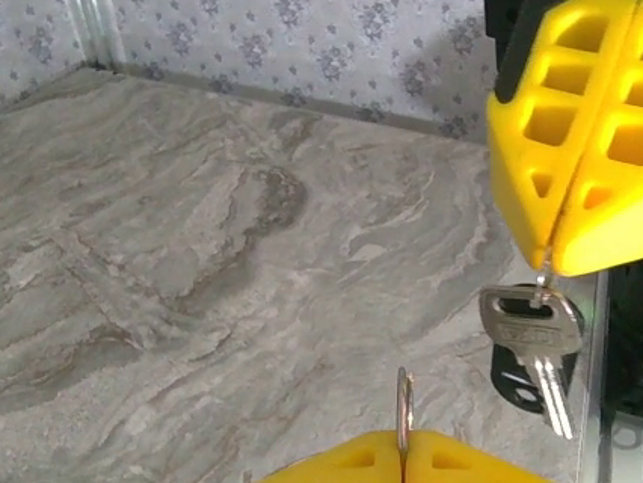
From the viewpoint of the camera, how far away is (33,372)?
1.473 ft

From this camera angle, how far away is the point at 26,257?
0.549 meters

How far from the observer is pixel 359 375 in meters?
0.433

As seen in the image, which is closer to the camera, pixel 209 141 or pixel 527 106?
pixel 527 106

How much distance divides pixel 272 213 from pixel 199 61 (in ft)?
1.293

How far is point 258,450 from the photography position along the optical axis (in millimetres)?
390

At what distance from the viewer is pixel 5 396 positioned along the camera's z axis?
1.422 feet

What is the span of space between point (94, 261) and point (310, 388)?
0.778ft

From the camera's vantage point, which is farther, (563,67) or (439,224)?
(439,224)

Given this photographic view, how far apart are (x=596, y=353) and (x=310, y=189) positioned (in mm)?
321

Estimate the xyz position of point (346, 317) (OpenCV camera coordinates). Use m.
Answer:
(0.021, 0.061, 0.478)

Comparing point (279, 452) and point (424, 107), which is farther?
point (424, 107)

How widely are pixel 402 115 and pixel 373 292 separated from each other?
1.218ft

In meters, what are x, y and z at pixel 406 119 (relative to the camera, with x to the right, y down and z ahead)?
(0.116, -0.165, 0.797)

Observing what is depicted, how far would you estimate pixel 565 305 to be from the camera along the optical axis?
12.8 cm

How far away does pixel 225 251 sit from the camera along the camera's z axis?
54.6 centimetres

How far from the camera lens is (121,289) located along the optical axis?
514 mm

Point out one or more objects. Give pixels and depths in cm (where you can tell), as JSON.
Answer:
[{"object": "keyring", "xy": [403, 408]}, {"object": "key", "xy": [536, 328], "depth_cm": 13.3}]
